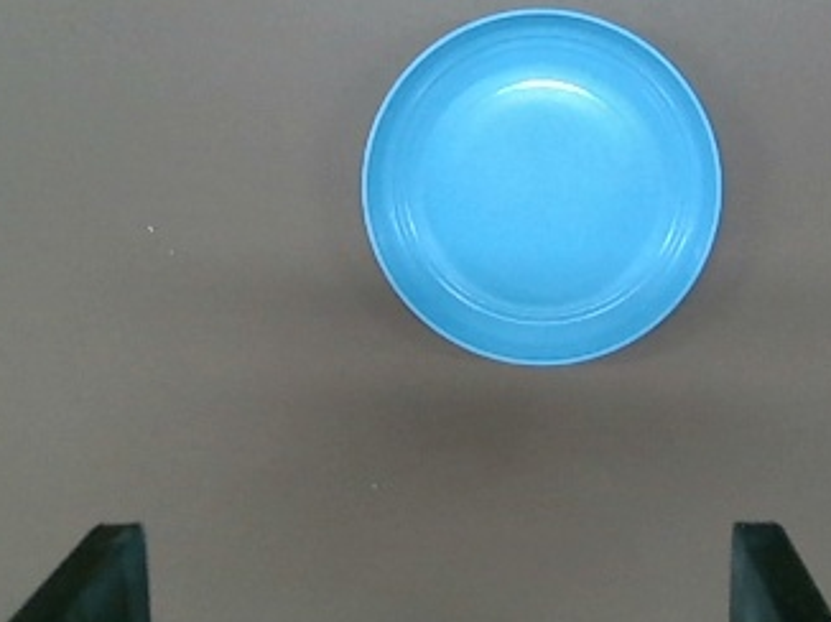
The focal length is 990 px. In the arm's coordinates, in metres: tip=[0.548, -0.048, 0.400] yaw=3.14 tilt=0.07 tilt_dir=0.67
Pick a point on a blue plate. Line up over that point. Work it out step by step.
Blue plate: at (541, 189)
Spot straight below the gripper: (527, 186)
Offset right in the picture ≈ 0.008 m
Offset up in the picture ≈ -0.002 m
Picture right, in the arm's axes = (cos(yaw), sin(yaw)) = (cos(3.14), sin(3.14)) = (-1.000, 0.002)
Picture up, in the arm's axes = (-sin(yaw), cos(yaw)) = (-0.002, -1.000)
Move = offset right × picture right + offset up × picture up = 0.008 × (-1.000, 0.002) + (-0.002) × (-0.002, -1.000) = (-0.008, 0.002) m
Target = tip + move = (0.548, -0.048) + (-0.008, 0.002) = (0.540, -0.046) m
Distance to move = √((-0.008)² + 0.002²) = 0.008 m
Lined up to begin with (within 0.02 m)? 0.008 < 0.02, so yes
